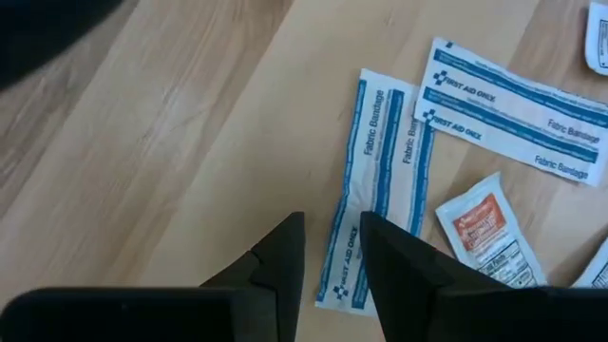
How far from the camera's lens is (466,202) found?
0.400 feet

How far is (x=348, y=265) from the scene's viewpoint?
0.372ft

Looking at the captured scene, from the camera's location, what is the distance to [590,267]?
0.432 ft

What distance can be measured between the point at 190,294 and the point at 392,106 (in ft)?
0.334

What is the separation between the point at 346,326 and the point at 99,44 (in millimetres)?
129

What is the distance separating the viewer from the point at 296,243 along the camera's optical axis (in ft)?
0.269

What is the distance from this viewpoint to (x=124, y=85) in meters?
0.100

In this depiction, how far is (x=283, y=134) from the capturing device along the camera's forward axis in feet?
0.359

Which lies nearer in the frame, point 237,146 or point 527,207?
point 237,146

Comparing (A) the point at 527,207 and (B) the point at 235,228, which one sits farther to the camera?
(A) the point at 527,207

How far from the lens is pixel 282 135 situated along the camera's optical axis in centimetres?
10.9

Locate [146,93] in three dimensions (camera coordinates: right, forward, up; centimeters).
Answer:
(-5.3, 10.1, 2.7)

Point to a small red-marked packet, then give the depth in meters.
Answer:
(484, 233), 0.123 meters

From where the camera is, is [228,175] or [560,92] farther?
[560,92]

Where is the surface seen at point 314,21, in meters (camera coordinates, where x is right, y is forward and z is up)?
(0.003, 0.111, 0.056)

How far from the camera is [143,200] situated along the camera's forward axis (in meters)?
0.101

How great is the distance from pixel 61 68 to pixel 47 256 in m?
0.060

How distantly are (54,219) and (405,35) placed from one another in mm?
138
